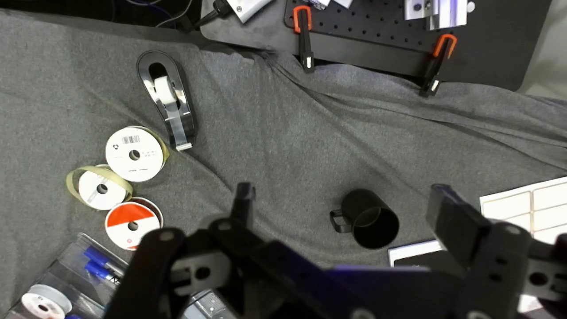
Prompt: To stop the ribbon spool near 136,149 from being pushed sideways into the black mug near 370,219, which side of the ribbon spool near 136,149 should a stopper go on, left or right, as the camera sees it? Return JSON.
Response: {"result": "right"}

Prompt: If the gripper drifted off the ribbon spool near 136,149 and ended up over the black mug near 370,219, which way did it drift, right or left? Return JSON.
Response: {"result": "right"}

